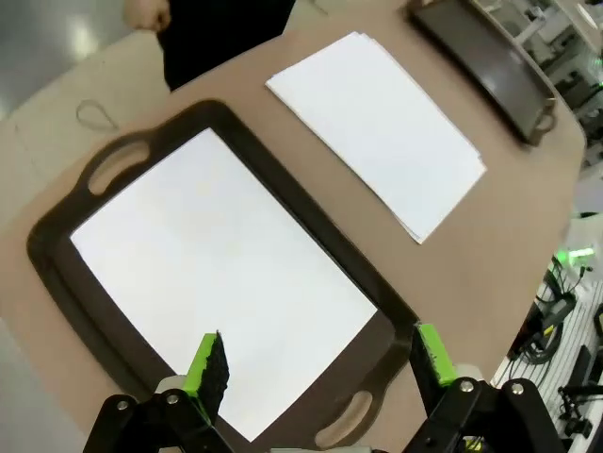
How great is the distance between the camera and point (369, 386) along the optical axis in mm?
363

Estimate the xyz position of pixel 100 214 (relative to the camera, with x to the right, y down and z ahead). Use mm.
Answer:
(-226, -28, 329)

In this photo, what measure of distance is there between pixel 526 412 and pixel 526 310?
50.9cm

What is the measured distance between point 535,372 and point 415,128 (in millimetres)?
617

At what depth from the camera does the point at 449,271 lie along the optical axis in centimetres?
44.2

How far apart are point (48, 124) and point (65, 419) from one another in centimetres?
121.3

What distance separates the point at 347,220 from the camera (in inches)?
16.31

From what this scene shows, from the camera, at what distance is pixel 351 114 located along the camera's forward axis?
453 millimetres

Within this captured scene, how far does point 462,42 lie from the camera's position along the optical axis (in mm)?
583

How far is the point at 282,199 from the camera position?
389 mm

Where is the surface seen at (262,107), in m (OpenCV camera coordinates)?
(-0.055, -0.173, 0.417)

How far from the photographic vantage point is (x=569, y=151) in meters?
0.636

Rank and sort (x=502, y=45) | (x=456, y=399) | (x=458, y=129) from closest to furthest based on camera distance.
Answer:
1. (x=456, y=399)
2. (x=458, y=129)
3. (x=502, y=45)

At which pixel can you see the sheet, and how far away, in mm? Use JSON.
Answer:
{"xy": [216, 283], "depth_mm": 351}

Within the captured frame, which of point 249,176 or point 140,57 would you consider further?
point 140,57

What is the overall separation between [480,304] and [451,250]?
0.093 meters

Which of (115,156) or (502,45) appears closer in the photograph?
(115,156)

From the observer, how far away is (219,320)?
0.343 m
